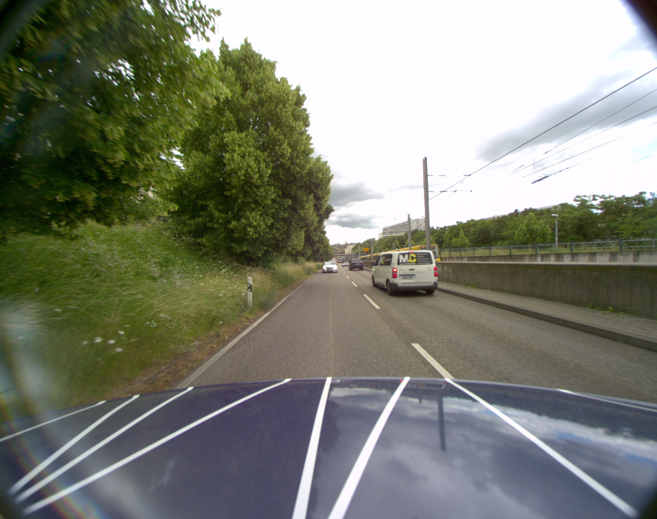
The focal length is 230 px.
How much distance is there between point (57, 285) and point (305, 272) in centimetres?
2090

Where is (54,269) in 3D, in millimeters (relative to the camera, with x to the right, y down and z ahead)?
(-6220, 174, 5215)

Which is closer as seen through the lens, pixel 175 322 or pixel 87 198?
pixel 87 198

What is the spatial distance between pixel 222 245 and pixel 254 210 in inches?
90.3

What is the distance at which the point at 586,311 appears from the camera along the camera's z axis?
5.46m

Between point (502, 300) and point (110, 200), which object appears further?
point (502, 300)

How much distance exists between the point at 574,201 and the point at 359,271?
156ft

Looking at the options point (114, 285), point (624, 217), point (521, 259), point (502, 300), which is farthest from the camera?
point (624, 217)

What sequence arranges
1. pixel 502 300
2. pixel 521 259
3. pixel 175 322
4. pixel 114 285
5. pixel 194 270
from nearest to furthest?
pixel 175 322 < pixel 114 285 < pixel 502 300 < pixel 194 270 < pixel 521 259

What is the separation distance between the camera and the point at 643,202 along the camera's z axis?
37.8 meters

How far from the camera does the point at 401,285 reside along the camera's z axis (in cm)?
794

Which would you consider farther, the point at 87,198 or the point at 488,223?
the point at 488,223

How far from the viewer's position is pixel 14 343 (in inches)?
106

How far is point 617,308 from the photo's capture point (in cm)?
485

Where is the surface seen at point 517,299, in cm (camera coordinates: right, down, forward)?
(594, 119, 730)

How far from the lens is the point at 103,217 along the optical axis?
3.49 m

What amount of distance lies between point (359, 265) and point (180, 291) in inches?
1008

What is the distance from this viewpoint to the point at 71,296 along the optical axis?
177 inches

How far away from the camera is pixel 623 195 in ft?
144

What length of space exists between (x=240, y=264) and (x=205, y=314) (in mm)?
9150

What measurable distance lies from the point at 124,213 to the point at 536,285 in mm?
10002

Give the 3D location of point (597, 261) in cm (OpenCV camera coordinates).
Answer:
(1602, -2, 1379)

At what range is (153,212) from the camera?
4.34m
